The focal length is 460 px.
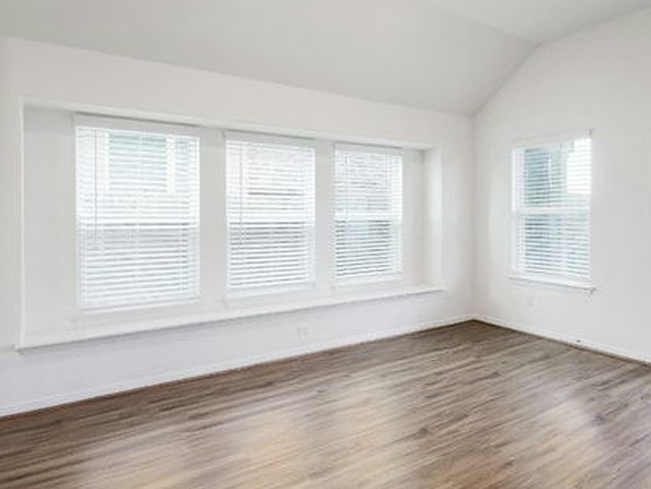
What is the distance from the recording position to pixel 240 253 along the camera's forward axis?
4.46 meters

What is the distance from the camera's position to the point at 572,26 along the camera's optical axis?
4.17m

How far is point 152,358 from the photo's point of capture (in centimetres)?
382

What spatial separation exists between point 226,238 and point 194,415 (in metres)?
1.61

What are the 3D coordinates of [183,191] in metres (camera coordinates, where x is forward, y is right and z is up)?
(4.15, -1.23, 0.47)

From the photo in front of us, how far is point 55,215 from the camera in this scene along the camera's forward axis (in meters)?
3.71

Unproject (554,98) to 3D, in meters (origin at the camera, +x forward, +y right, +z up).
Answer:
(4.60, 2.41, 1.54)

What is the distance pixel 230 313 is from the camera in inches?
162

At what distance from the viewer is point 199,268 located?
4.25 m

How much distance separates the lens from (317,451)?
2703mm

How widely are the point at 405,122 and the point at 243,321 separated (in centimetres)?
274

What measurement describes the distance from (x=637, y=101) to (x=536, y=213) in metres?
1.48

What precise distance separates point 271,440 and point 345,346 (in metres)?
1.97

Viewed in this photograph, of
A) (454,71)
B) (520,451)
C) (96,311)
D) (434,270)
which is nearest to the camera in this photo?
(520,451)

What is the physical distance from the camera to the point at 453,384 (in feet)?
12.0

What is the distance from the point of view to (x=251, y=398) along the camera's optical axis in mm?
3519

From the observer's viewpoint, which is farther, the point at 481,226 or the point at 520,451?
the point at 481,226

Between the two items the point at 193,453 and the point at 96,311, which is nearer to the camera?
the point at 193,453

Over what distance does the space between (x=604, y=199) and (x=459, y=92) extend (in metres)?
1.93

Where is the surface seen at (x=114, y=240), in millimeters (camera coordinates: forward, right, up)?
(3910, -1693, 40)

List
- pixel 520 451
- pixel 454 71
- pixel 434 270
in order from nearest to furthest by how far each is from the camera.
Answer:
pixel 520 451 < pixel 454 71 < pixel 434 270

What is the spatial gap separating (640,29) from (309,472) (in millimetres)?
4447

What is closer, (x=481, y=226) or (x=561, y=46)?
(x=561, y=46)
